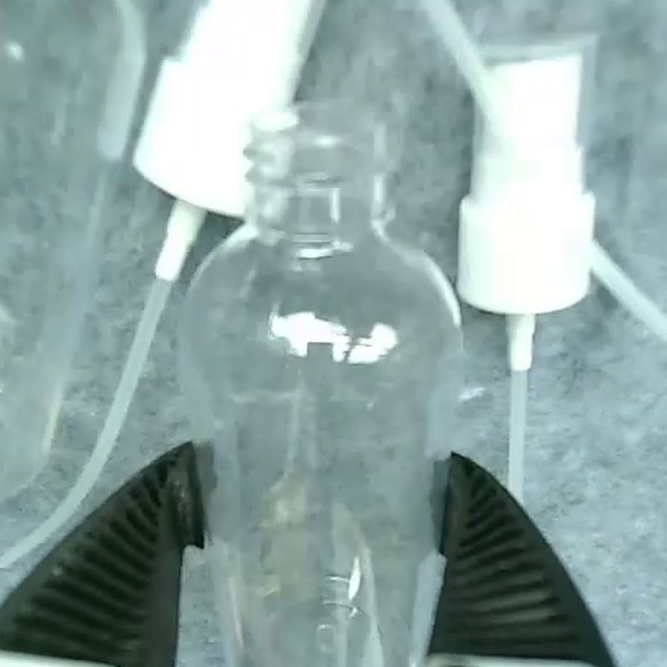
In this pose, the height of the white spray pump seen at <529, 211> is 2.0cm.
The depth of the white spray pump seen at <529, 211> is 10.8cm.
